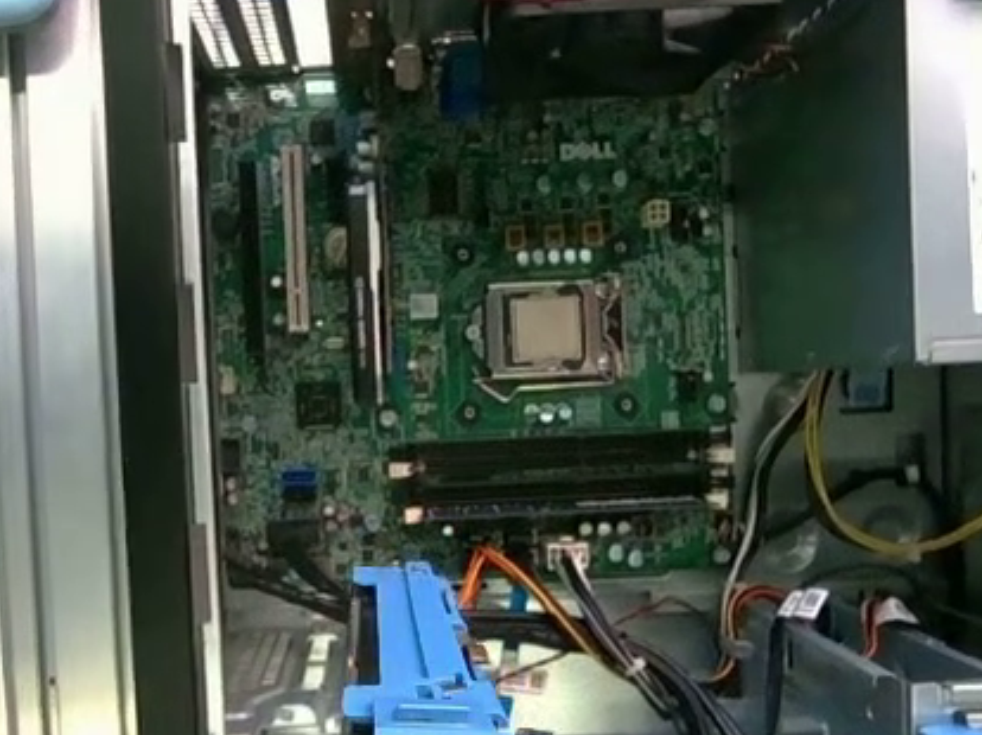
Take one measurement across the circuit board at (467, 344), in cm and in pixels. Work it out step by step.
Actual size ≈ 19.8 cm
Endpoints: (467, 119), (467, 539)
Size in the image = 539 - 119 = 420 px
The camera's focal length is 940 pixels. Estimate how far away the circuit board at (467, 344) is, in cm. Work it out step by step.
Depth = focal length · actual size / size in the image = 940 · 19.8 / 420 = 44.3 cm
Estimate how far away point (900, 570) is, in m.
0.39
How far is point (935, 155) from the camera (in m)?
0.30
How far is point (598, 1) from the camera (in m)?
0.30
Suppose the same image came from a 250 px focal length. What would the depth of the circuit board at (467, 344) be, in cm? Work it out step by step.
Depth = focal length · actual size / size in the image = 250 · 19.8 / 420 = 11.8 cm
